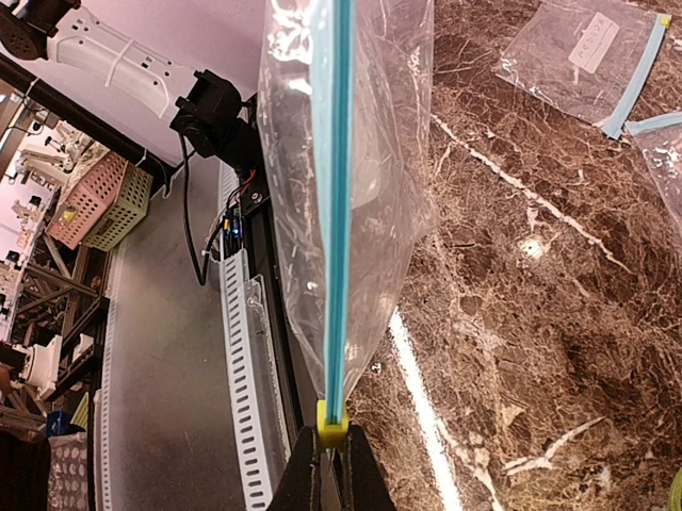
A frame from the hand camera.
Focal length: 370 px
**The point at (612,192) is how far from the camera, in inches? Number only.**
8.4

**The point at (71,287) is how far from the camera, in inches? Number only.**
110.8

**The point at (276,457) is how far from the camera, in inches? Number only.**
11.4

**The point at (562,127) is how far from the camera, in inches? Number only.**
10.1

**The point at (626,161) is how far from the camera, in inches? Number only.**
8.3

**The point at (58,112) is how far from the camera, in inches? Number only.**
20.3

